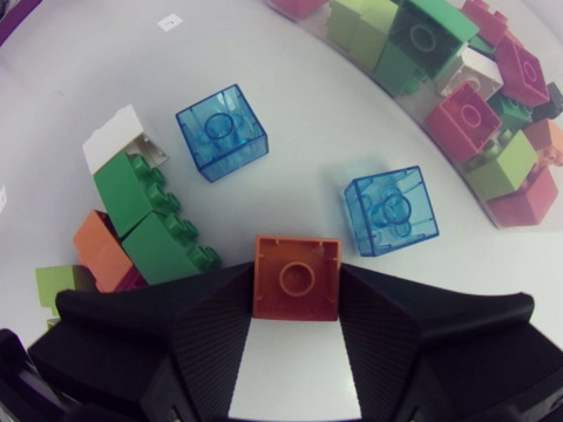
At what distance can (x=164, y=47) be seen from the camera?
0.142 meters

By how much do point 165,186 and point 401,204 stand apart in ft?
0.360

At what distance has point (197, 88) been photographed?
0.135 m

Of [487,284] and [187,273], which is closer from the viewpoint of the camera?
[187,273]

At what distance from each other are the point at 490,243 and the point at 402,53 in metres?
0.114

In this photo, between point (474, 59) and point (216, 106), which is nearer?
point (474, 59)

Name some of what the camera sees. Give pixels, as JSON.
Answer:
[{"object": "tabletop", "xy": [76, 70]}]

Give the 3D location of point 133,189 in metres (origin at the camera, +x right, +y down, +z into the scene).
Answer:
(-0.058, -0.008, 0.093)

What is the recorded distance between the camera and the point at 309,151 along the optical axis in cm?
12.7

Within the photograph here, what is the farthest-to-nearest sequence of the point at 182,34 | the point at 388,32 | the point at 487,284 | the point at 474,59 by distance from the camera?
the point at 182,34 → the point at 487,284 → the point at 388,32 → the point at 474,59

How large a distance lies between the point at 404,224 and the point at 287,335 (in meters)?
0.070

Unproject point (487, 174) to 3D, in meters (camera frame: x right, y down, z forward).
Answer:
(0.100, -0.017, 0.101)

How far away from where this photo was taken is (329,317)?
9.7cm

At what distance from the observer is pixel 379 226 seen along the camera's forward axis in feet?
0.328

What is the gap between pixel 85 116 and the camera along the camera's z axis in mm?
134

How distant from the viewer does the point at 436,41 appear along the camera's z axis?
7.4 cm

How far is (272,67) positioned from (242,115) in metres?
0.051

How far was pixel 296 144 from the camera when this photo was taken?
0.420 ft
